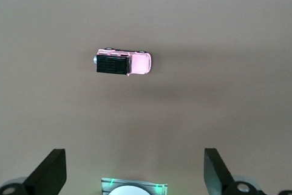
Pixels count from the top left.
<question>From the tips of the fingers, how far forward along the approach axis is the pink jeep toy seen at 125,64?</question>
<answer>36.7 cm</answer>
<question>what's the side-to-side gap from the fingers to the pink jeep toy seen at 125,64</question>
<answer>Left: 4.7 cm</answer>
